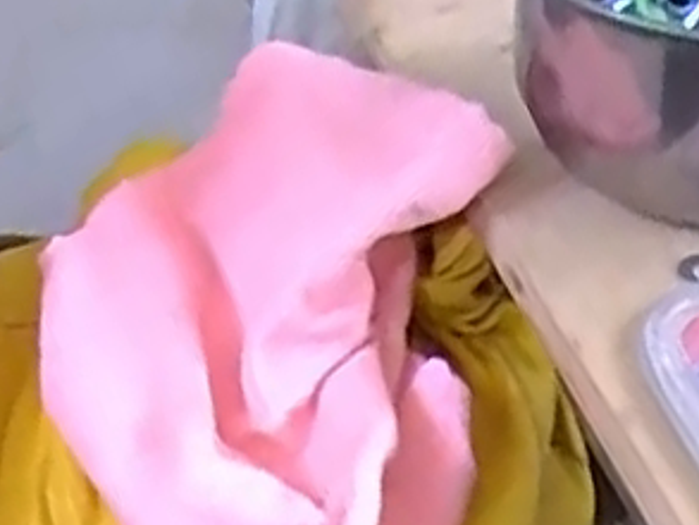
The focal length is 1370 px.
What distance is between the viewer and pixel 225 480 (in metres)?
0.464

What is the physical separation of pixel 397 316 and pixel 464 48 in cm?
17.6

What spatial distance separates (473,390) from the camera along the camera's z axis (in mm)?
526

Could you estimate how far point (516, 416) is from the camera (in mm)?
535

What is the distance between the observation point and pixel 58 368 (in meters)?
0.497

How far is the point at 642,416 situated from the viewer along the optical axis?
432mm

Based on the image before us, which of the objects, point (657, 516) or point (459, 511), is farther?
point (459, 511)

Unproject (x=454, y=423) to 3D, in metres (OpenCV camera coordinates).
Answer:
(0.038, 0.059, 0.507)

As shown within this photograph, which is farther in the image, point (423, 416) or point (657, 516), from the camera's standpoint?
point (423, 416)

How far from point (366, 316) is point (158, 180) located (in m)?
0.142

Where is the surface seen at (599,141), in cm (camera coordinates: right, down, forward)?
(9.6, -4.6, 52.5)

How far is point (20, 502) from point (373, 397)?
13.7cm

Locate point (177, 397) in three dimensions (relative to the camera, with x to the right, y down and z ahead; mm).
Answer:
(-62, 49, 496)

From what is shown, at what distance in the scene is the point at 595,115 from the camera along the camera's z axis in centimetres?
52.4

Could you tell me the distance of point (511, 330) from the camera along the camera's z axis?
1.934ft

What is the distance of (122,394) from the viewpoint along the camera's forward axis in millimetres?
492

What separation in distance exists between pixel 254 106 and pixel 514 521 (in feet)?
0.700

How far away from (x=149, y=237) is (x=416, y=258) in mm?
111

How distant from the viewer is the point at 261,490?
0.458 meters

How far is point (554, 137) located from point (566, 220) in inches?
1.47
